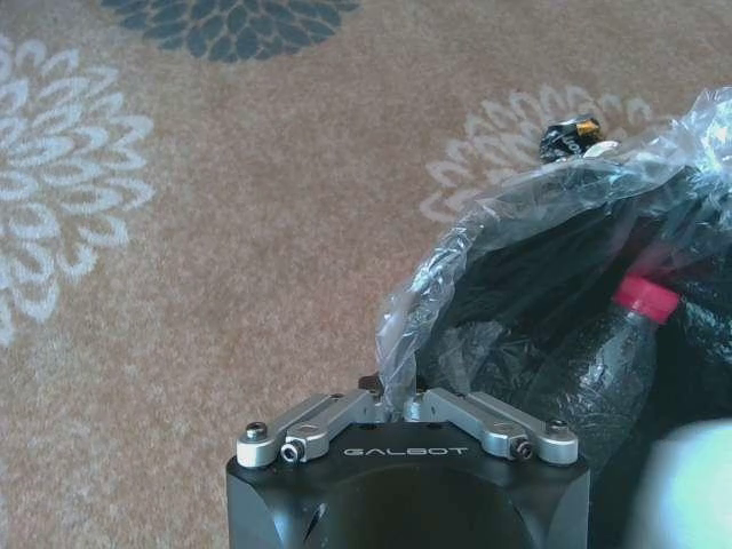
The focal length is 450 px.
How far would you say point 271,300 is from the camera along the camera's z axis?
1.488 ft

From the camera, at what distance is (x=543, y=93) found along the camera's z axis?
2.012 ft

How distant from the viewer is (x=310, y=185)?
514 mm

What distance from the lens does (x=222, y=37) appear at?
1.962ft

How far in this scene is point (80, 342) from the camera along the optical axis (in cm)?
41.7

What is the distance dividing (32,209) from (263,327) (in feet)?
0.91

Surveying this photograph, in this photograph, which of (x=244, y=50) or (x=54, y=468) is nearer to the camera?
(x=54, y=468)

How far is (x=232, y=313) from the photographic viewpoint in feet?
1.45

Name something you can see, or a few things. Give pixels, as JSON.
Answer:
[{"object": "red cap", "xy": [646, 301]}, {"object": "clear bottle", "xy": [596, 365]}, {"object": "thin plastic bag", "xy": [539, 216]}]

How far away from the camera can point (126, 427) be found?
1.283 ft

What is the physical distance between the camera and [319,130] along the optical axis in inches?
21.60

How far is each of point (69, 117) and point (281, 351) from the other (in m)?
0.38

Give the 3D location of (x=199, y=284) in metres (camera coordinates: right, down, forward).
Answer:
(-0.169, 0.003, 0.453)

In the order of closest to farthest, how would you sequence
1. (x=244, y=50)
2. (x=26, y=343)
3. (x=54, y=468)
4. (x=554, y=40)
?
(x=54, y=468), (x=26, y=343), (x=244, y=50), (x=554, y=40)

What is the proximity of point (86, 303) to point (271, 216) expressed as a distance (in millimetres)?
200

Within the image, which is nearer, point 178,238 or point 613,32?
point 178,238

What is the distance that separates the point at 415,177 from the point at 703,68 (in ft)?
1.66

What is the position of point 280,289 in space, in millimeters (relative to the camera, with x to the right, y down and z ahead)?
(-88, 9, 459)
